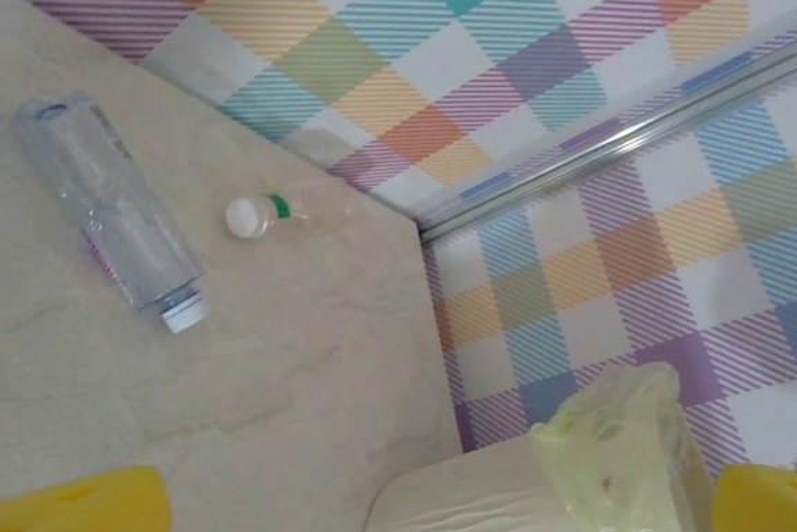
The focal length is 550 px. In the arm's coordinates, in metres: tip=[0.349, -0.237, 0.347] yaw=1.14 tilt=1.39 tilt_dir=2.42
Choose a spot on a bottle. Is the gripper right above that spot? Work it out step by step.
Bottle: pixel (69, 140)
Going straight down, the gripper lands: left of the image
Error right in the image ≈ -0.050 m, ignoring height (the point only appears right of the landing spot because of the viewpoint)
Error up in the image ≈ 0.292 m
Image right, in the arm's axes = (cos(yaw), sin(yaw)) = (cos(1.14), sin(1.14)) = (0.418, 0.909)
Image up, in the arm's axes = (-sin(yaw), cos(yaw)) = (-0.909, 0.418)
Move = error right × image right + error up × image up = -0.050 × (0.418, 0.909) + 0.292 × (-0.909, 0.418) = (-0.286, 0.077) m
Goal = tip + move = (0.349, -0.237) + (-0.286, 0.077) = (0.063, -0.160) m
Length of the move = √((-0.286)² + 0.077²) = 0.296 m
Lined up (within 0.02 m)? 0.296 ≥ 0.02, so no
